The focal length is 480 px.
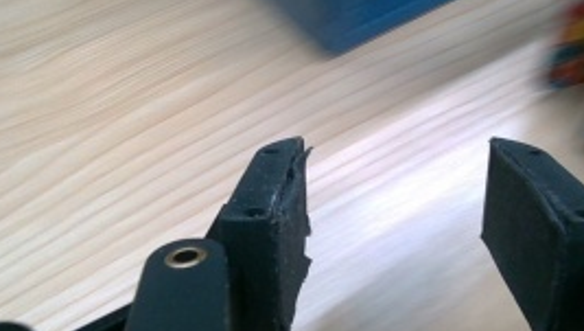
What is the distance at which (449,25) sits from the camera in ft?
0.61

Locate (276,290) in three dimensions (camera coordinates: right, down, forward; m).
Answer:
(-0.002, 0.019, 0.076)

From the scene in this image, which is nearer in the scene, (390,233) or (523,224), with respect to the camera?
(523,224)

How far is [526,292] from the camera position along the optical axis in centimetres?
7.8

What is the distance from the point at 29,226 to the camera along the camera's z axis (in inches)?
6.13

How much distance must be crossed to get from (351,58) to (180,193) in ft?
0.27

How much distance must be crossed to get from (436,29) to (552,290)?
14.0 centimetres

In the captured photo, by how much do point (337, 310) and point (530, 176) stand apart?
0.216 feet

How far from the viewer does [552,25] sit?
0.585 feet

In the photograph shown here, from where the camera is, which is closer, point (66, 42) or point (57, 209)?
point (57, 209)

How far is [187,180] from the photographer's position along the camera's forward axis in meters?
0.16

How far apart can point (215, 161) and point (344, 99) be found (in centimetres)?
5.0

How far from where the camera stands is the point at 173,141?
168mm

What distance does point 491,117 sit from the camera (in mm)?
155

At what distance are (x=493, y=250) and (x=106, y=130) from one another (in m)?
0.14

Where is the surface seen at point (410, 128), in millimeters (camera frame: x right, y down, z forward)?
(40, -13, 157)

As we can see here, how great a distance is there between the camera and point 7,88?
19.7 centimetres

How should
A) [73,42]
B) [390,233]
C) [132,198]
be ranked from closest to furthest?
1. [390,233]
2. [132,198]
3. [73,42]

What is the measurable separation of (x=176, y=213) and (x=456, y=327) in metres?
0.09

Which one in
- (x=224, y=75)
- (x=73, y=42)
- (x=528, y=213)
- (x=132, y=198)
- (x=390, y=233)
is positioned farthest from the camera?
(x=73, y=42)

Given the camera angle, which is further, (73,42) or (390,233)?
(73,42)

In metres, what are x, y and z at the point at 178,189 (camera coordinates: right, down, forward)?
(-0.035, 0.007, 0.156)

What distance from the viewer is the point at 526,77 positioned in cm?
16.4
